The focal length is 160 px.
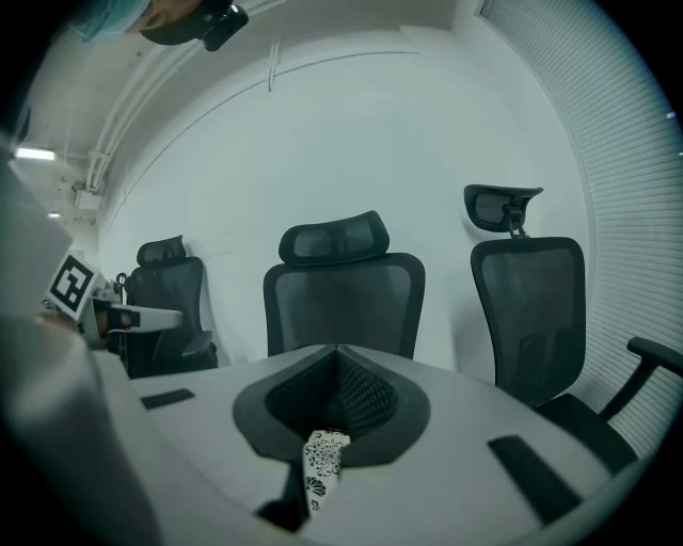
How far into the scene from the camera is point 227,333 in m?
0.792

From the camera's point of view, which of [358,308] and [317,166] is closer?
[358,308]

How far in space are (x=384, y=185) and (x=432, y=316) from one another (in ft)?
1.847

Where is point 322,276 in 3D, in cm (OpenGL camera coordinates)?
(-5.3, -2.0, -49.1)

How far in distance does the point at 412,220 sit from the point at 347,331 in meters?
0.463

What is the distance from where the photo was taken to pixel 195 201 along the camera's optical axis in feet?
2.383

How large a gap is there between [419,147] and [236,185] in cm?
85.7

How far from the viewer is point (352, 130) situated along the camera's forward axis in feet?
1.818

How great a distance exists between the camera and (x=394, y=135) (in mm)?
531

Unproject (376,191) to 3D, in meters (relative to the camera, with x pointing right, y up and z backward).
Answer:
(0.138, 0.305, -0.578)

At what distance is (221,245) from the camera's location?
28.50 inches

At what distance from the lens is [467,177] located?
0.502 meters

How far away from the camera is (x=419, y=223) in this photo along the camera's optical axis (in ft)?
1.859

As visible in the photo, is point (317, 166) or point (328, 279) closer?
point (328, 279)

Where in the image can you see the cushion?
(320, 464)

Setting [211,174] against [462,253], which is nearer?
[462,253]

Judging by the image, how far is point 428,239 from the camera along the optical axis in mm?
569

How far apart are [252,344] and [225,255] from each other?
498 millimetres
